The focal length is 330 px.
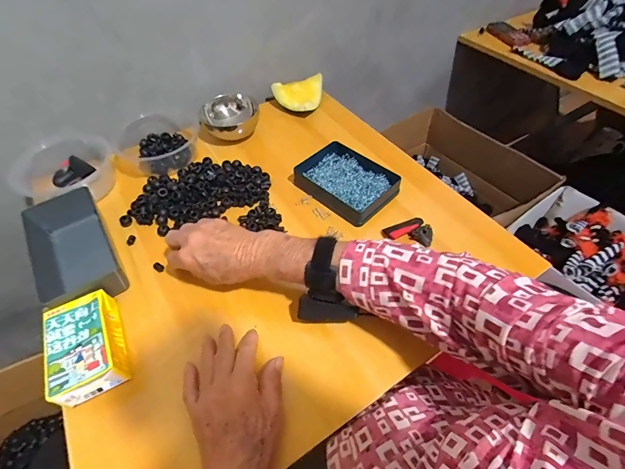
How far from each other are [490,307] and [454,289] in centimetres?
3.5

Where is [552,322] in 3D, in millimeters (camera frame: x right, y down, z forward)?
(167, 61, 227)

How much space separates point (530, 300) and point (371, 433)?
0.612 feet

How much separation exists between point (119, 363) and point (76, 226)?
280 millimetres

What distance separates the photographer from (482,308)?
26.5 centimetres

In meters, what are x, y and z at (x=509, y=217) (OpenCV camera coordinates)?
(0.475, -0.040, 0.784)

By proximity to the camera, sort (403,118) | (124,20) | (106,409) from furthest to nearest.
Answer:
(403,118) → (124,20) → (106,409)

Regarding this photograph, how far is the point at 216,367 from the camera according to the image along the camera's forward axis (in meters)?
0.34

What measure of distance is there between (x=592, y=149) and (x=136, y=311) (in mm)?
1413

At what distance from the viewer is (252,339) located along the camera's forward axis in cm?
36.5

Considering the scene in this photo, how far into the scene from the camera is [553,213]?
0.89 meters

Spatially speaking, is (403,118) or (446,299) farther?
(403,118)

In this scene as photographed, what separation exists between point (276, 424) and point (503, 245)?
37.9 centimetres

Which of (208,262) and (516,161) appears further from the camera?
(516,161)

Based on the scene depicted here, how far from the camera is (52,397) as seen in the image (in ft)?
1.04

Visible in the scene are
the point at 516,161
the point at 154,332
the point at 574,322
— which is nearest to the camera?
the point at 574,322

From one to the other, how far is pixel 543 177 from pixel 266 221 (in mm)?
920

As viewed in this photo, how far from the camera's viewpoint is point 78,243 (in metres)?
0.52

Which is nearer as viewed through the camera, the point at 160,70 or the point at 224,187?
the point at 224,187

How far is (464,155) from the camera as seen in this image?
3.678 feet

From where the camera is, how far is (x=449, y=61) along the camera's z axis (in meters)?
1.02

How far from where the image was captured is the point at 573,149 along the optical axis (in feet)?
3.73

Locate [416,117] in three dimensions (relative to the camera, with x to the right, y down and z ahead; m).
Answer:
(0.365, -0.412, 1.140)
